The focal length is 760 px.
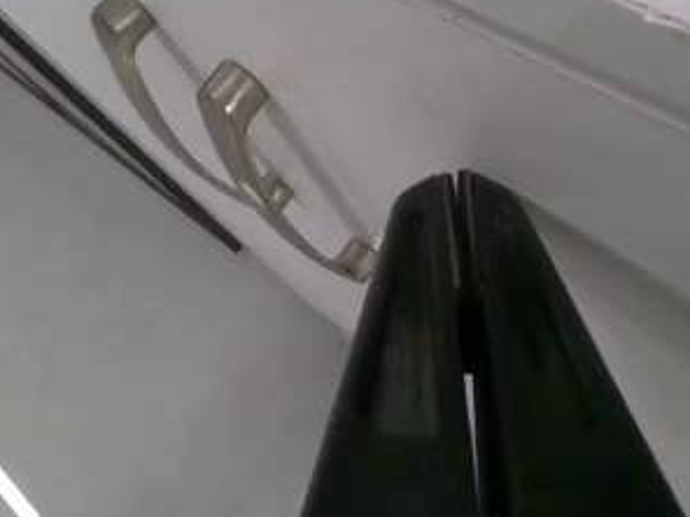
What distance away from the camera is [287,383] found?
3.065ft

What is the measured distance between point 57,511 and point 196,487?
0.620 feet

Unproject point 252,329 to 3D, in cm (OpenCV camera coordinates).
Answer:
(-11.6, 9.0, 98.0)

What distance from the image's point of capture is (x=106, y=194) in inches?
44.58

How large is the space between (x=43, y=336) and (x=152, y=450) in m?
0.25

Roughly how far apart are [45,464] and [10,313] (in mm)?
233

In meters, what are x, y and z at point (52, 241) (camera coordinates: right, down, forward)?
(-0.423, -0.026, 1.134)

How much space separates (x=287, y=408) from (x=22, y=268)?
0.48m

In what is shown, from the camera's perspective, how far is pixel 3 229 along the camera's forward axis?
45.84 inches

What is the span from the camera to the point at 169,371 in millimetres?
996

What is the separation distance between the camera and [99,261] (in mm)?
1095

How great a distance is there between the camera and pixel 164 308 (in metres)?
1.03

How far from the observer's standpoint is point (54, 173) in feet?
3.85

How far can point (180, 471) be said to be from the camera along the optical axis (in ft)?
3.08

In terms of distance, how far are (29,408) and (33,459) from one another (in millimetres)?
70

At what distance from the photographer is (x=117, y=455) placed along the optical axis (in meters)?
0.97

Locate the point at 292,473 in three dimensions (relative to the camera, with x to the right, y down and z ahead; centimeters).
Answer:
(-6.0, 25.1, 89.8)

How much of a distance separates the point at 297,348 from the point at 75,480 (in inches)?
12.76
